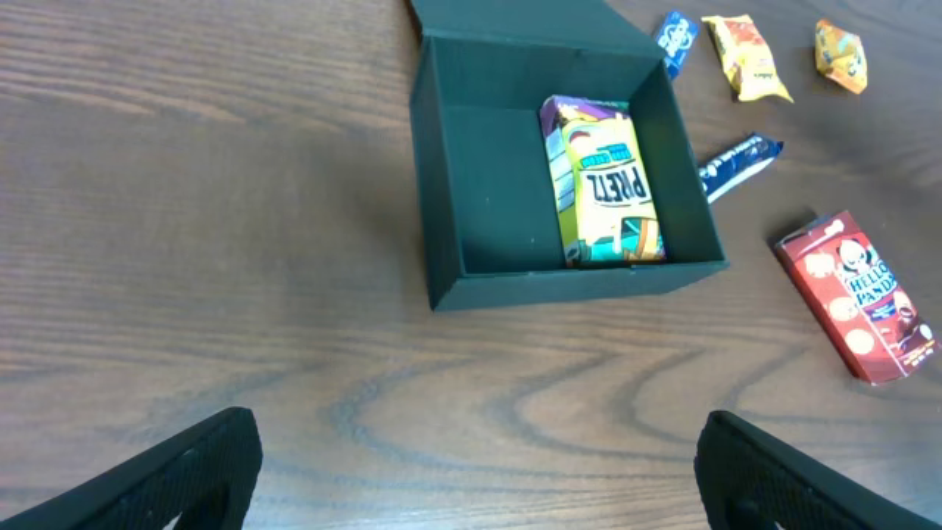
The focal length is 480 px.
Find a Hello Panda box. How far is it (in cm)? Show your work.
Position in the image: (845, 280)
Opposite edges: (810, 225), (907, 374)
Span in the image = √((907 − 810)² + (374 − 225)²) = 178 px
True span ≈ 14.5 cm
Distance = focal length × true span ÷ span in the image = 480 × 14.5 ÷ 178 = 39.1 cm
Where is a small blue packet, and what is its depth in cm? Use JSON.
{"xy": [744, 161], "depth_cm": 45.0}
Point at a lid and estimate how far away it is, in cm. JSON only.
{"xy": [577, 22], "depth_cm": 40.0}
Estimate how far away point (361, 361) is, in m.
0.327
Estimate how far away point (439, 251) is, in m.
0.332
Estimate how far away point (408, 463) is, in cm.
31.4
